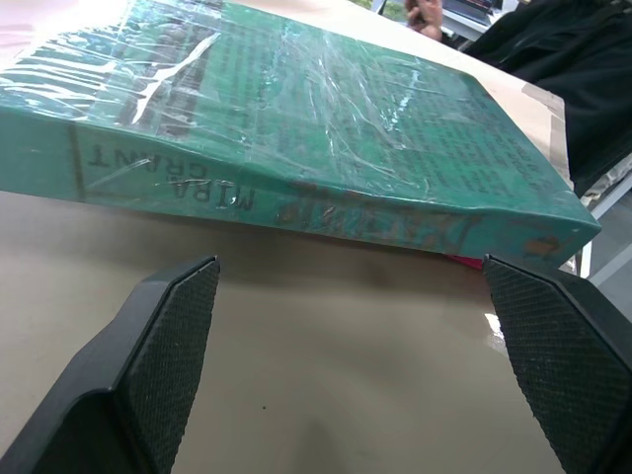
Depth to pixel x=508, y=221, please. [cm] Roughly 15.3 cm from the viewpoint.
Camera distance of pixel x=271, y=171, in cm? It's roughly 12.3 cm from the lens.
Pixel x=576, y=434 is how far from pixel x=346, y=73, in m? approx 0.185 m
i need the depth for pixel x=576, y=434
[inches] It's roughly 2.6 in from the lens.
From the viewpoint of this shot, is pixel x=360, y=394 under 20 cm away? Yes
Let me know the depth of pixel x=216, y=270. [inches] Depth: 4.0 in.
